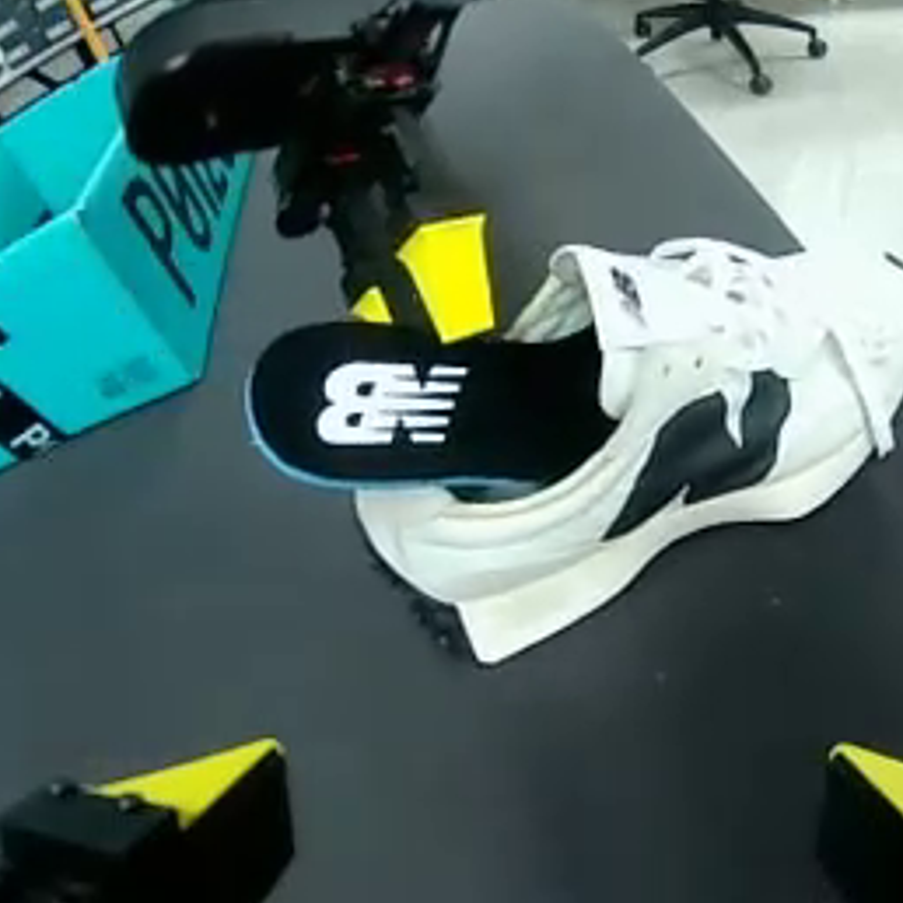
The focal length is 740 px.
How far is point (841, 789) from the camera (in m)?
0.097
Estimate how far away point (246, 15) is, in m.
0.195
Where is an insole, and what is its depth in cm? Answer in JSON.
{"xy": [362, 404], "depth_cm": 23.0}
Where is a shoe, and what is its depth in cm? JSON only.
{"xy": [757, 376], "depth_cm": 28.1}
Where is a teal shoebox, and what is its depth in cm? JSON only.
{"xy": [50, 299], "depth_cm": 37.1}
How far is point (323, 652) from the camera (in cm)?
33.7
